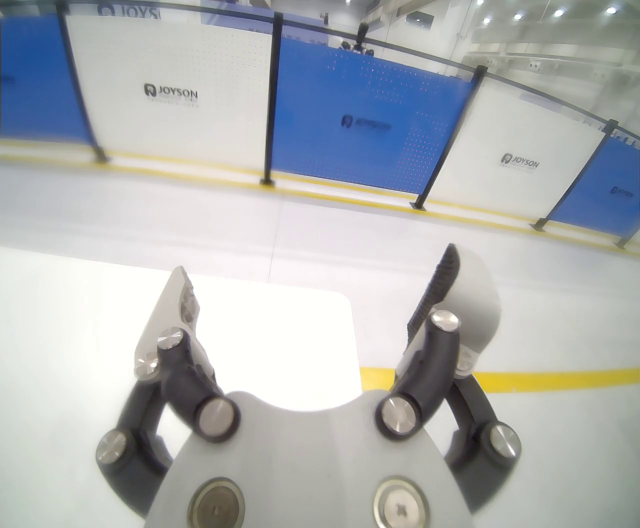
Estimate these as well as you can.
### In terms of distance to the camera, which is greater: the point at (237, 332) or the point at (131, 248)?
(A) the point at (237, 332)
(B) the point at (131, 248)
B

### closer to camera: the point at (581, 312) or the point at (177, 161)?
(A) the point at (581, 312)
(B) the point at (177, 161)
A

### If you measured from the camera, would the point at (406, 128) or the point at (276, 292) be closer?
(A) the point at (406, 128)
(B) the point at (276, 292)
B

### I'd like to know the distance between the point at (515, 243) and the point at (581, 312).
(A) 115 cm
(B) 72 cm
B

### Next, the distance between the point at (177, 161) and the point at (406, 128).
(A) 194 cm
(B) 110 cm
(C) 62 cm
A

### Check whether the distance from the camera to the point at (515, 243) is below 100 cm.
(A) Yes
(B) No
B

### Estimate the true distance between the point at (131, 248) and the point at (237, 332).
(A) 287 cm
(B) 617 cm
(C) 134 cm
C

